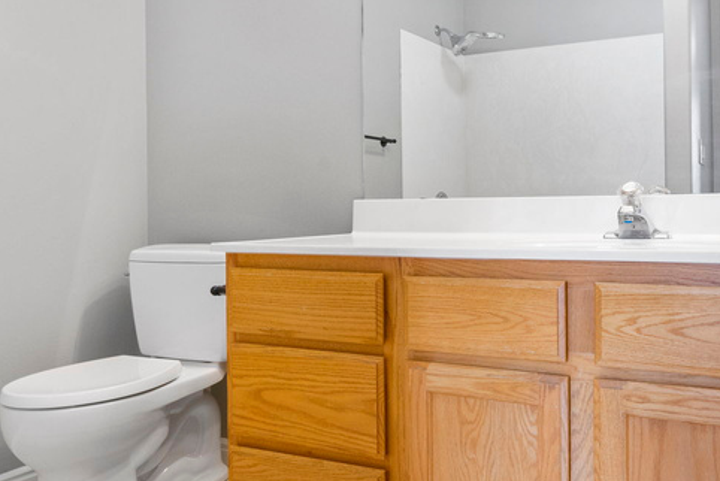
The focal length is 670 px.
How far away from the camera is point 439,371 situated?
1342 millimetres

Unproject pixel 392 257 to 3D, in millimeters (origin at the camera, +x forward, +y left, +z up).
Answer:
(1398, -77, -33)

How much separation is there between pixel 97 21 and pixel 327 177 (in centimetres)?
101

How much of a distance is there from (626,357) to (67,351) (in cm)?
196

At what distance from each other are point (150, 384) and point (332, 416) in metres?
0.66

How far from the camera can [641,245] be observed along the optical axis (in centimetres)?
116

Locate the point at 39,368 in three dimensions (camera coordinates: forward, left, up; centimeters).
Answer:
(240, 98, -39)

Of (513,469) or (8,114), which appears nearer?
(513,469)

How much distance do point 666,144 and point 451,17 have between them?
721 millimetres

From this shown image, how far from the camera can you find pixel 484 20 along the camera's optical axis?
1.80m

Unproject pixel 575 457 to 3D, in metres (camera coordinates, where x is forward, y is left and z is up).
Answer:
(1.19, -0.40, -0.39)

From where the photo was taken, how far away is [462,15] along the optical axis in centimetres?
184

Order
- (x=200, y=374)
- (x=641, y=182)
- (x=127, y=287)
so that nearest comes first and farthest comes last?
1. (x=641, y=182)
2. (x=200, y=374)
3. (x=127, y=287)

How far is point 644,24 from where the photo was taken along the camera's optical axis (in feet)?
5.05

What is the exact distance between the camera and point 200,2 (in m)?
2.47

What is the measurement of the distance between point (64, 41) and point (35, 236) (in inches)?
25.5

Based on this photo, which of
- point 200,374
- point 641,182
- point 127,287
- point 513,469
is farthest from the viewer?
point 127,287

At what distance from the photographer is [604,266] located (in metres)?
1.14

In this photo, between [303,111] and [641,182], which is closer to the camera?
[641,182]

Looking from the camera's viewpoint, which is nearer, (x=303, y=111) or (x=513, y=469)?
(x=513, y=469)

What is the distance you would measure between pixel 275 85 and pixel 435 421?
4.46 ft

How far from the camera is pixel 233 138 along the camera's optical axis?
7.93ft

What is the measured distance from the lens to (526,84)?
1751 mm
